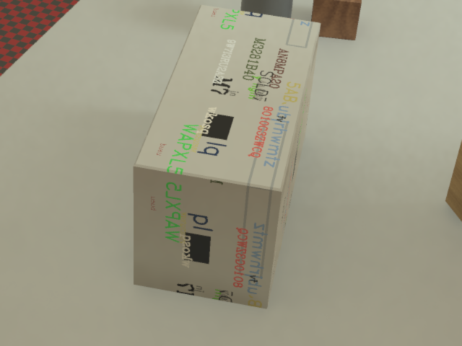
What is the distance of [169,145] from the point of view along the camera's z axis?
41.8 cm

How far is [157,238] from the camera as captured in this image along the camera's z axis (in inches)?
17.00

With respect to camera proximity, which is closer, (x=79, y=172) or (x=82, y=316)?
(x=82, y=316)

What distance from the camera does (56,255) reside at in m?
0.465

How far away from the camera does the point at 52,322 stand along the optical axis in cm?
43.5

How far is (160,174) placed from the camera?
16.05 inches

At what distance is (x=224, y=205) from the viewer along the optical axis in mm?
412

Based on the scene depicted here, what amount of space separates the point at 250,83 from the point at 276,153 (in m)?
0.051

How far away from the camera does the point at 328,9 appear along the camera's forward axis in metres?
0.606

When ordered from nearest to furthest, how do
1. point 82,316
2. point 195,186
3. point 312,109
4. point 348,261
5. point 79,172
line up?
point 195,186, point 82,316, point 348,261, point 79,172, point 312,109

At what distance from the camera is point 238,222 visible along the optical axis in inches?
16.40

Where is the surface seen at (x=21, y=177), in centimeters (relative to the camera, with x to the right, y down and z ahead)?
(-10.5, 0.2, 50.5)

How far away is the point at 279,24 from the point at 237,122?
0.270 ft

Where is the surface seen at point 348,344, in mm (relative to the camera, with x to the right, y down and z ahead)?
(51, 75, 435)

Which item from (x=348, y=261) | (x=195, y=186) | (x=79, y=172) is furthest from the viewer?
(x=79, y=172)

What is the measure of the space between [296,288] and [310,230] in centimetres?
4.0

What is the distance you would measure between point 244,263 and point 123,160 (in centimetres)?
11.7

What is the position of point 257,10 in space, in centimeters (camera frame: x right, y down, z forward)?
(1.6, -9.6, 59.3)

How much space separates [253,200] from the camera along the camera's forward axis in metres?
0.407

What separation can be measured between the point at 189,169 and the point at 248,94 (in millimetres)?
59

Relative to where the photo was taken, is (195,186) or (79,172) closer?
(195,186)

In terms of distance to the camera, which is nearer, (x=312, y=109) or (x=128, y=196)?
(x=128, y=196)

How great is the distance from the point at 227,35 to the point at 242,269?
0.391 feet
